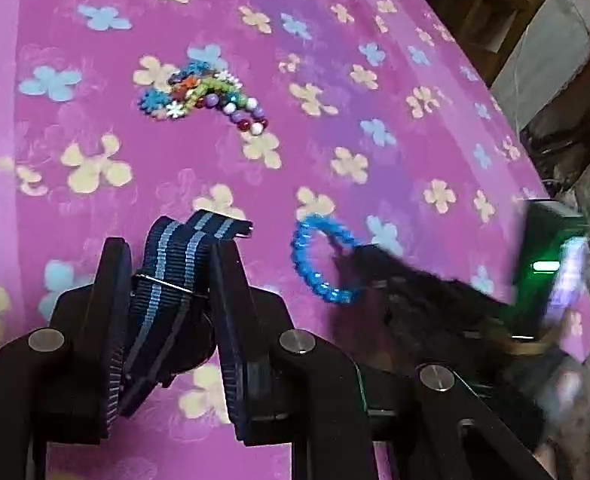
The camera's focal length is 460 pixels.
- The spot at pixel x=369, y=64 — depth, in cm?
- 52.0 cm
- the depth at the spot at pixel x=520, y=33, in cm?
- 137.1 cm
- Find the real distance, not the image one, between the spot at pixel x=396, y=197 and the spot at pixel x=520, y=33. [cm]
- 134.0 cm
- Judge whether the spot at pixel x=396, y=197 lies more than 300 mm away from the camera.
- Yes
